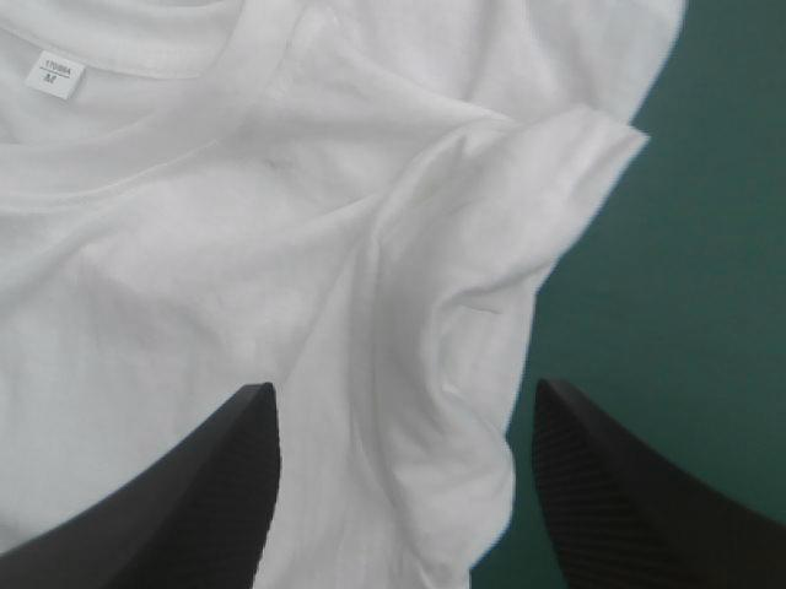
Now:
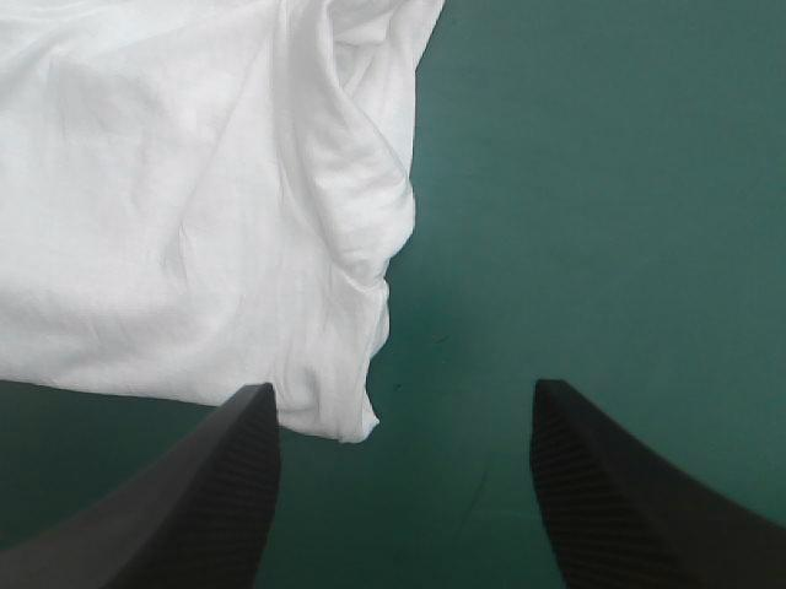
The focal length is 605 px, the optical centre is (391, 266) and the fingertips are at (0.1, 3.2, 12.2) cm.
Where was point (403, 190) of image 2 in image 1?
[501, 471]
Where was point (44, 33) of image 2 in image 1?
[76, 228]
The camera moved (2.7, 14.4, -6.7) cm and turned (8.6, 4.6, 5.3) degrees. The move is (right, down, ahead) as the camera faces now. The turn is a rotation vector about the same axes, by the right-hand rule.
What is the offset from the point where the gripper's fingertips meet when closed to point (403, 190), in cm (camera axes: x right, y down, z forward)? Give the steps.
Match in image 1: (501, 471)
Lens distortion: small
With the camera's turn undone = (501, 471) rotated by (-8.6, -4.6, -5.3) degrees = (480, 565)
Parallax in y = 565 − 190 = 375 px
Pixels from centre = 565 − 266 = 299 px
Depth = (focal length × move down − pixels from centre × move ahead) ÷ parallax = (605 × 14.4 − 299 × (-6.7)) ÷ 375 = (8712 − (-2003.3)) ÷ 375 = 10715.3 ÷ 375 = 28.6 cm
Right of the camera = (x − centre x) × depth ÷ focal length = (403 − 391) × 28.6 ÷ 605 = 0.6 cm
Down from the camera = (y − centre y) × depth ÷ focal length = (190 − 266) × 28.6 ÷ 605 = -3.6 cm
From the fingertips = (right, down, depth) − fingertips = (0.6, -3.6, 28.6) − (0.1, 3.2, 12.2) = (0.5, -6.8, 16.4) cm
Is that point where the fingertips would close? no
